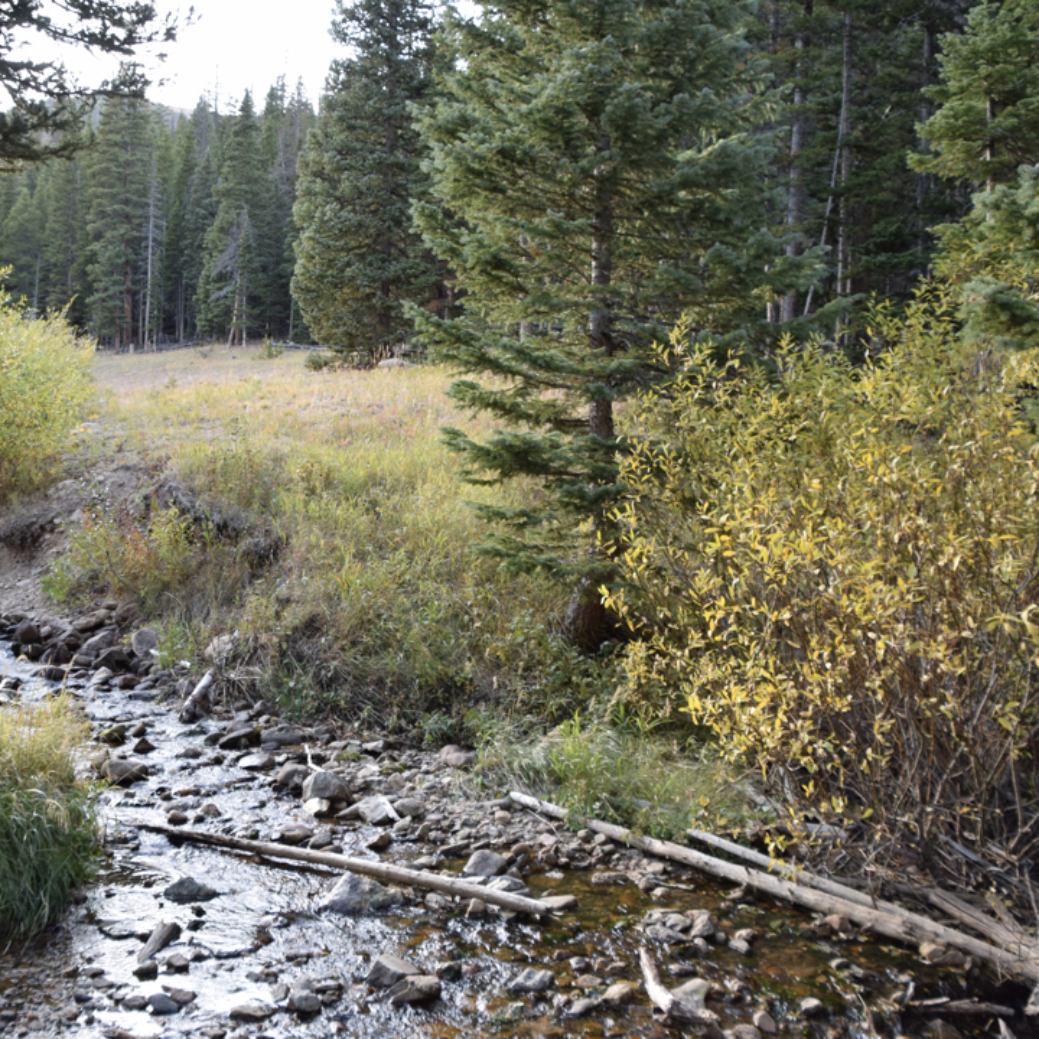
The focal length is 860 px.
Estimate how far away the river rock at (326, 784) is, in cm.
685.5
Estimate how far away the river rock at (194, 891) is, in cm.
532.8
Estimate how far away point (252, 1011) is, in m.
4.246
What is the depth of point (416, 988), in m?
4.414
